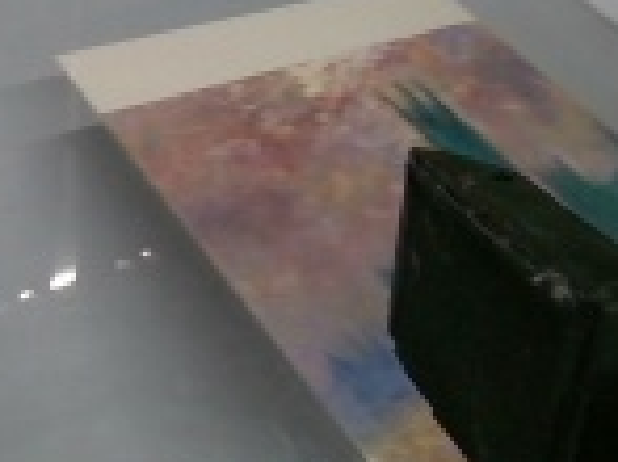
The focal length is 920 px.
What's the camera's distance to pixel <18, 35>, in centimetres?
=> approx. 23.9 centimetres
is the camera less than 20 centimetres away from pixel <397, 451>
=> yes
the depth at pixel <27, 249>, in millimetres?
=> approx. 171 millimetres
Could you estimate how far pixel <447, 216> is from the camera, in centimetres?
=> approx. 9.7 centimetres
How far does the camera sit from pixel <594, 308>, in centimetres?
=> approx. 7.9 centimetres
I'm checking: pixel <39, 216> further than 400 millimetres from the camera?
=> no
